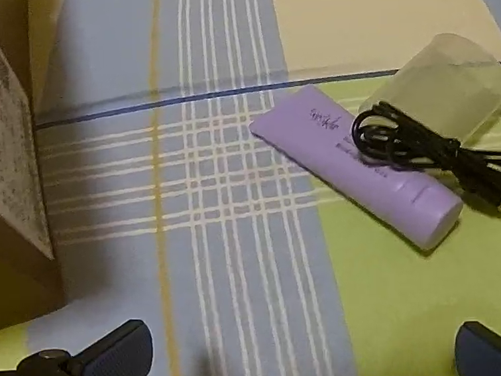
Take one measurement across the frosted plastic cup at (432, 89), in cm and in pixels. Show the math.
Real size ≈ 5.2 cm
Endpoints: (407, 62), (474, 135)
Apparent size = √((474 − 407)² + (135 − 62)²) = 99 px
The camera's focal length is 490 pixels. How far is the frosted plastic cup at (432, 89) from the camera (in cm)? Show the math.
Distance = focal length × real size / apparent size = 490 × 5.2 / 99 = 25.7 cm
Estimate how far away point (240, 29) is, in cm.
28.1
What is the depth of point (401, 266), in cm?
22.0
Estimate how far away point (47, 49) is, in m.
0.272
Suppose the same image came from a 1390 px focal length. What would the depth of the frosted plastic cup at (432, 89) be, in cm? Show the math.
Distance = focal length × real size / apparent size = 1390 × 5.2 / 99 = 73.0 cm
